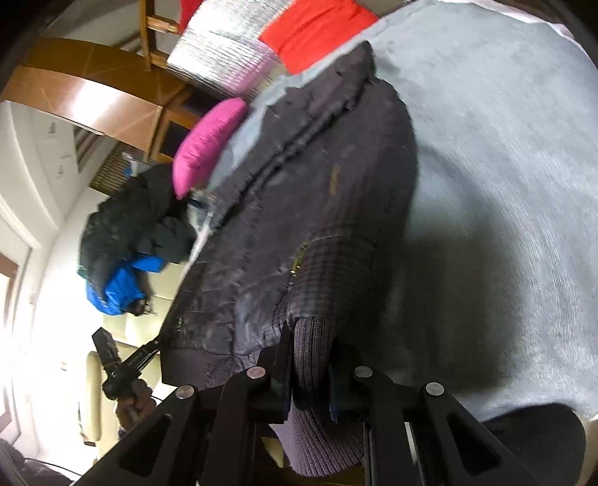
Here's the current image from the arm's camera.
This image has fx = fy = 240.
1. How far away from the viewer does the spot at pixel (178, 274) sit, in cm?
83.0
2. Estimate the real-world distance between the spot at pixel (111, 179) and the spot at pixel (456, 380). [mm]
4876
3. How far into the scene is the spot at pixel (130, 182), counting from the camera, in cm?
86.1
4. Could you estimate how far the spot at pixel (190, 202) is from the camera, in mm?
870
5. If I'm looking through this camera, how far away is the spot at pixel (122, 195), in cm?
78.1
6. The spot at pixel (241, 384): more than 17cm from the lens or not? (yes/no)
No.
